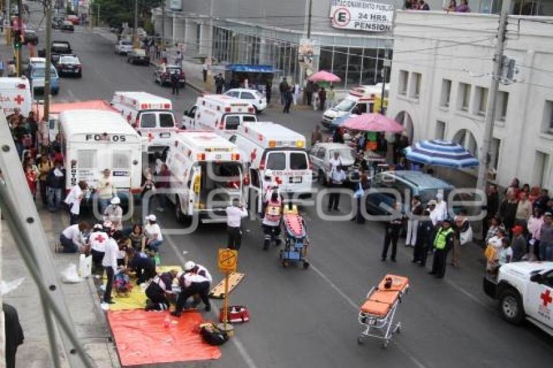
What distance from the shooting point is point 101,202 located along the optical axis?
19.6 m

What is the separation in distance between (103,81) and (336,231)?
33719 mm

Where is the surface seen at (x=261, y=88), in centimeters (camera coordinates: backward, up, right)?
(-4825, 627, -100)

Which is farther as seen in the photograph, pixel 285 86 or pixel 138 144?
pixel 285 86

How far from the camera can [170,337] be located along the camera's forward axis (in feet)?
42.1

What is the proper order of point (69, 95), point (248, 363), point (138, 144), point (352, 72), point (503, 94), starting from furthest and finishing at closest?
1. point (352, 72)
2. point (69, 95)
3. point (503, 94)
4. point (138, 144)
5. point (248, 363)

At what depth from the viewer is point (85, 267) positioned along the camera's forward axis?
15.2 m

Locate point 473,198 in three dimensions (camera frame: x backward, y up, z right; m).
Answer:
(-21.81, -0.43, 5.82)

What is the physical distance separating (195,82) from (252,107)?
27.4 m

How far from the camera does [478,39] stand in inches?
1045

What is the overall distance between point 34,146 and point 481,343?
1653 centimetres

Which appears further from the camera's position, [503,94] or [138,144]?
[503,94]

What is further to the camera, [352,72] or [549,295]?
[352,72]

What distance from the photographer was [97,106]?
1072 inches

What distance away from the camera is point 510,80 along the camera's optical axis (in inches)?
848

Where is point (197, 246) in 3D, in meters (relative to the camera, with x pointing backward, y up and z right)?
(-18.41, -1.55, -1.97)

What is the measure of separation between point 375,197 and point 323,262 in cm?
477

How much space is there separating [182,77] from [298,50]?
836 cm

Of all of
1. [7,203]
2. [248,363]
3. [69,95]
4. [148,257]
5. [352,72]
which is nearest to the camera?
[7,203]

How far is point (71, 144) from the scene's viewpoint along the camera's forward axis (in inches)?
762

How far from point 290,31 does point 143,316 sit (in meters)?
40.5

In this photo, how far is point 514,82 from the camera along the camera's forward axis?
72.2 ft

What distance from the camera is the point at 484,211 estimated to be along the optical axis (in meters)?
21.5
